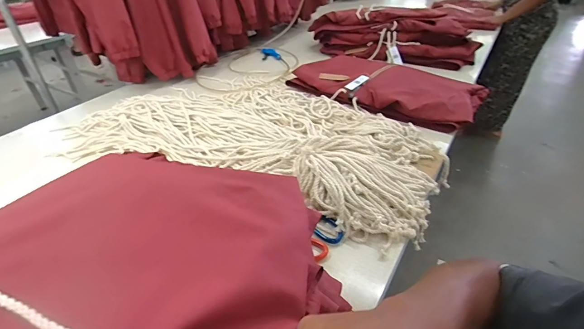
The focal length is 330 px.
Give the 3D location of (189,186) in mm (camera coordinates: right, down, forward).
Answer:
(-122, 25, 393)

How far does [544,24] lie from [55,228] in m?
2.459

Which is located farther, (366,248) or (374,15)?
(374,15)

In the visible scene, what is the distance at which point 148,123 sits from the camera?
3.137 ft

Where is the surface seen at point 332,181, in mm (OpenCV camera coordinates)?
(81, 35, 656)

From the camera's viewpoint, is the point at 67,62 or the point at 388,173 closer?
the point at 388,173

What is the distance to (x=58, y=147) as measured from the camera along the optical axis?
94.9 cm

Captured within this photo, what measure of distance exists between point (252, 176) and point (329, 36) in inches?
50.26

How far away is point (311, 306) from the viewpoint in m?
0.350

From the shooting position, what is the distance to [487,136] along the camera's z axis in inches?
92.10

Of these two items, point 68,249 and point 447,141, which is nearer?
point 68,249

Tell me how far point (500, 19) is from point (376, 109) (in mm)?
1557

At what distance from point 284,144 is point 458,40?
100.7cm

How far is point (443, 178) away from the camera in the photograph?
867mm

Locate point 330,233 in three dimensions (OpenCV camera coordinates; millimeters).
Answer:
(74, 132, 633)

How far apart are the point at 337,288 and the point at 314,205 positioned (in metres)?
0.215

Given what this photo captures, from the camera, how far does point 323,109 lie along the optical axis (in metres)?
1.008

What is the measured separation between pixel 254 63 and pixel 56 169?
2.836ft

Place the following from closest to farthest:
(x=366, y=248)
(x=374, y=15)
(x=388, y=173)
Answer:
(x=366, y=248), (x=388, y=173), (x=374, y=15)

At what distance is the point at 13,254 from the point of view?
306 millimetres

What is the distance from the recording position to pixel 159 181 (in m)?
0.397

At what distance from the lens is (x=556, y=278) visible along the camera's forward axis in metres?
0.318

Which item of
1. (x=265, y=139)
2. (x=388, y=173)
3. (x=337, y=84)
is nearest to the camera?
(x=388, y=173)
